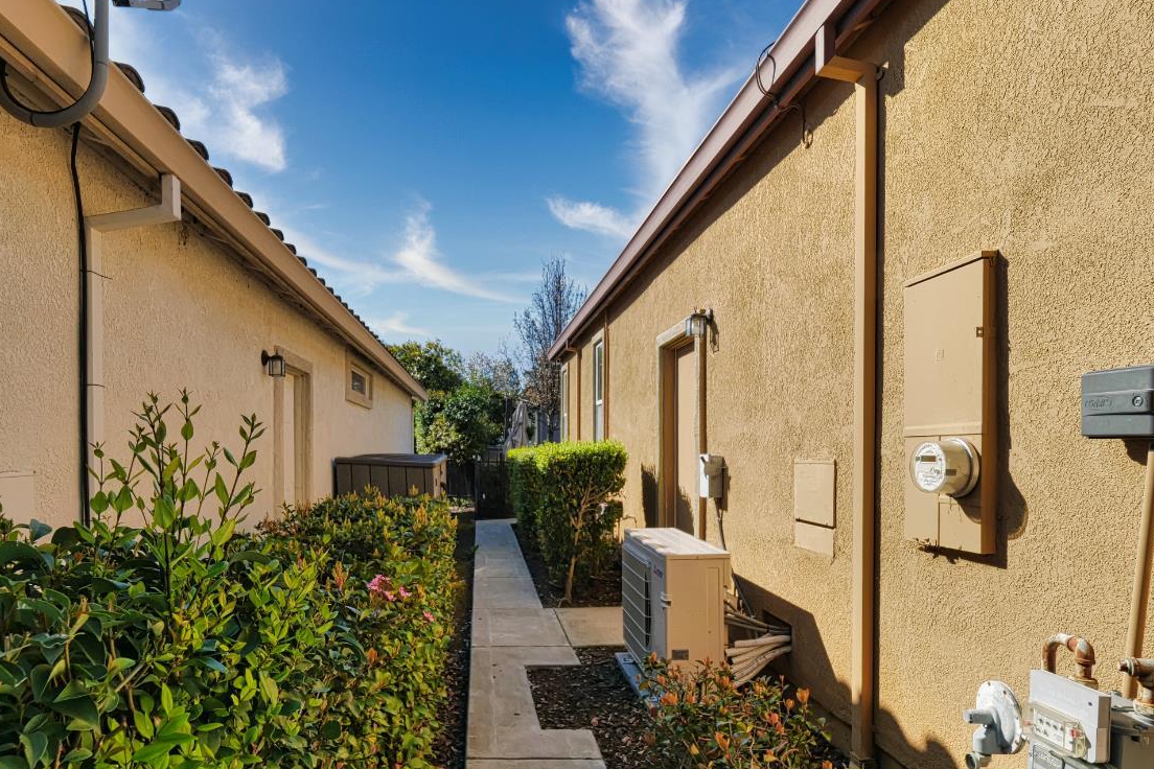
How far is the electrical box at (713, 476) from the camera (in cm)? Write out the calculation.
Endpoints: (712, 454), (712, 500)
Real span ≈ 31.0 cm
Apparent span = 500 − 454 = 46 px
Focal length ≈ 630 px
Depth = focal length × real span ÷ apparent span = 630 × 31.0 ÷ 46 = 424.6 cm
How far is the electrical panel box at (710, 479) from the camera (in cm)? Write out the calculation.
Endpoints: (712, 453), (712, 499)
Real span ≈ 31.0 cm
Apparent span = 499 − 453 = 46 px
Depth = focal length × real span ÷ apparent span = 630 × 31.0 ÷ 46 = 424.6 cm
